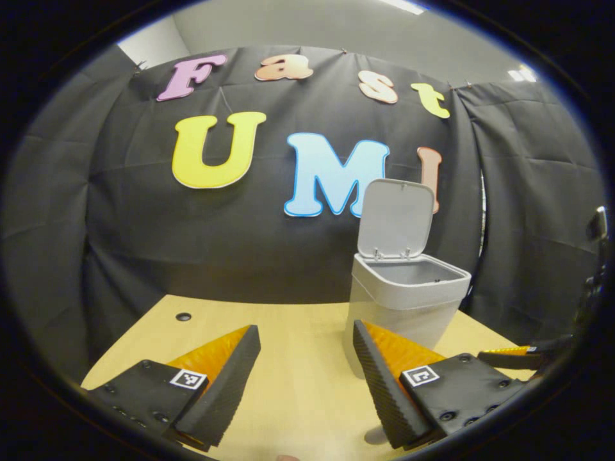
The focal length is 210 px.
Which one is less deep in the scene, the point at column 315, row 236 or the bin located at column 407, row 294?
Closer: the bin located at column 407, row 294
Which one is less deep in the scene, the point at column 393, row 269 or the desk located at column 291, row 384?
Closer: the desk located at column 291, row 384
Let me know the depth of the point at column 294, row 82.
It's 23.9 in away.
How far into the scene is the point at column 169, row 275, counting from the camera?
About 25.5 in.
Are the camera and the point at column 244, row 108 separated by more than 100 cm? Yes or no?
No
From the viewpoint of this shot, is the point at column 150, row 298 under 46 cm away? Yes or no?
No
